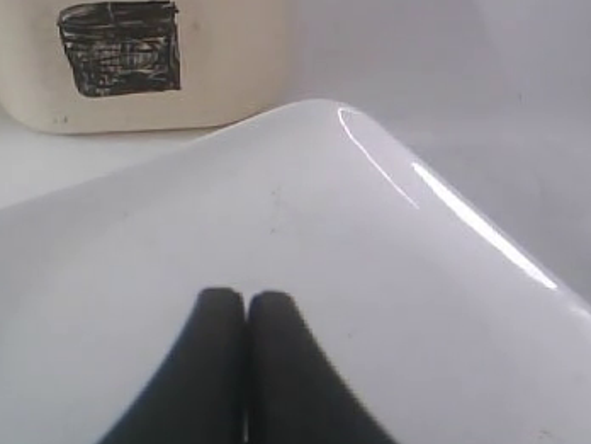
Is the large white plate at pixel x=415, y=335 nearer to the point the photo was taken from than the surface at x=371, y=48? yep
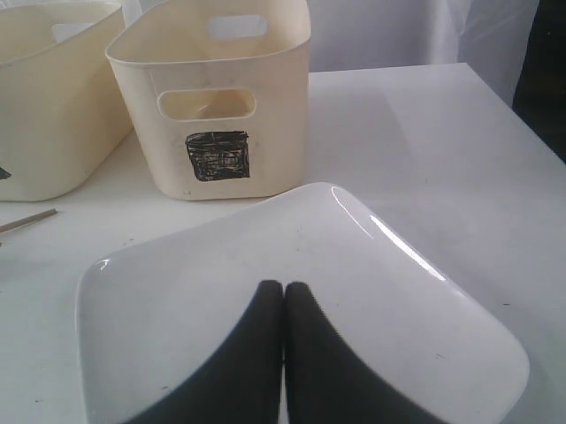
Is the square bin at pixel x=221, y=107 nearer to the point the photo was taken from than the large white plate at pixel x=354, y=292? nope
